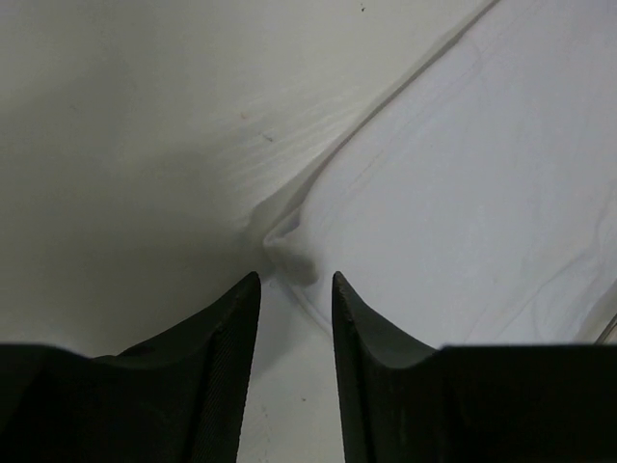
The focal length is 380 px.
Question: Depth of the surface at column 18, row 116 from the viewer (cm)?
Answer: 9.8cm

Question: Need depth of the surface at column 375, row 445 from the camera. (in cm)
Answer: 6.2cm

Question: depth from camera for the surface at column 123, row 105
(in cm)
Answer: 11.1cm

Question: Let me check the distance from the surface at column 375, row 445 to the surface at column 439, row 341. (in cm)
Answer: 19.9cm

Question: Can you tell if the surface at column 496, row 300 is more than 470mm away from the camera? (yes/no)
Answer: no

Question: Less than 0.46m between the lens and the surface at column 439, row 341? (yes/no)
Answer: yes

